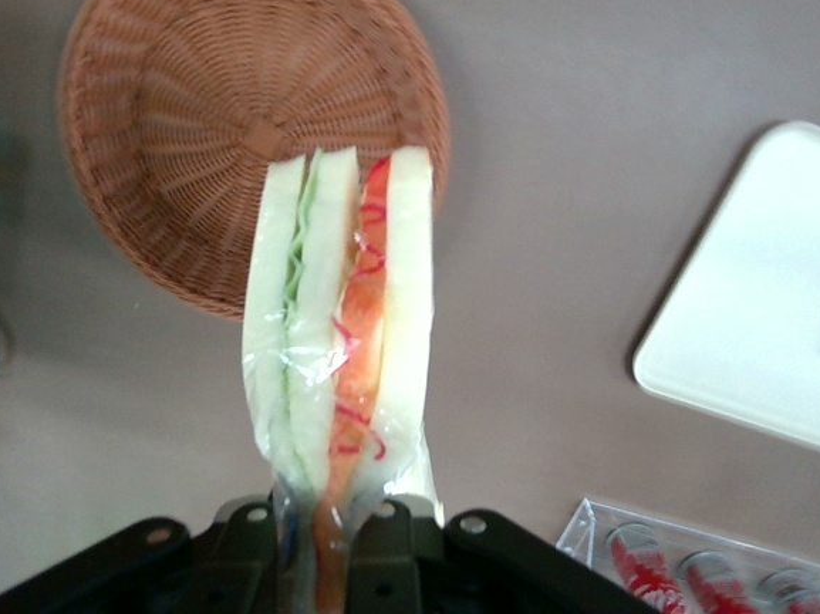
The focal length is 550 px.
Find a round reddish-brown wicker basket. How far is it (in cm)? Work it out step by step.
Location: (228, 53)
Edge pixels: (84, 193), (406, 10)
Apparent size = √((406 - 84)² + (193 - 10)²) = 370 px
Physical size ≈ 28.5 cm
Distance from the camera = focal length · physical size / apparent size = 550 · 28.5 / 370 = 42.4 cm
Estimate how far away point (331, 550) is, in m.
0.118
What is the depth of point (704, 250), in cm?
48.8
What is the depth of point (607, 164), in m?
0.466
